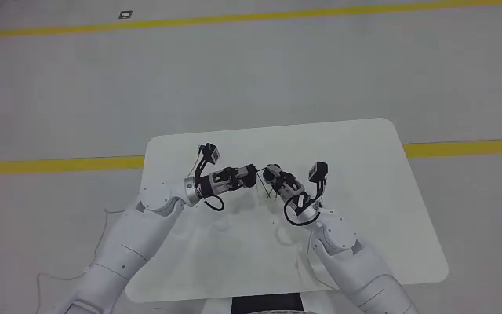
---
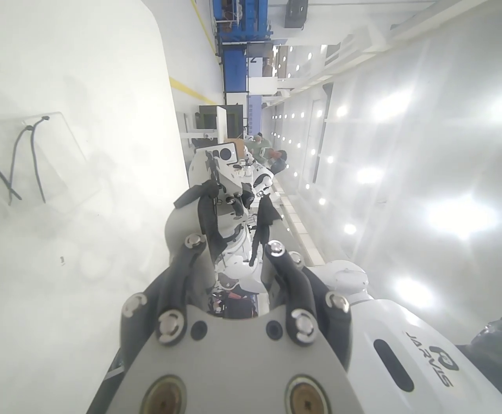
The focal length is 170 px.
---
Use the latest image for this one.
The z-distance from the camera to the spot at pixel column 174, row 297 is 69 mm.
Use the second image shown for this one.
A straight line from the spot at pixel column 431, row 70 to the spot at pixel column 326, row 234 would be 4285 mm long.
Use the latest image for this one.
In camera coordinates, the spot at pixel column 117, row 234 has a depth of 315 mm.
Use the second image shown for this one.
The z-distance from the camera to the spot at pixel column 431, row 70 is 3210 mm.
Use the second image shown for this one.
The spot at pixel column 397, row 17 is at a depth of 3543 mm.
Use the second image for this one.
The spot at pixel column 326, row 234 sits 5661 mm from the camera.
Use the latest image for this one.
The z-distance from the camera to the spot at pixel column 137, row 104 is 388 mm.
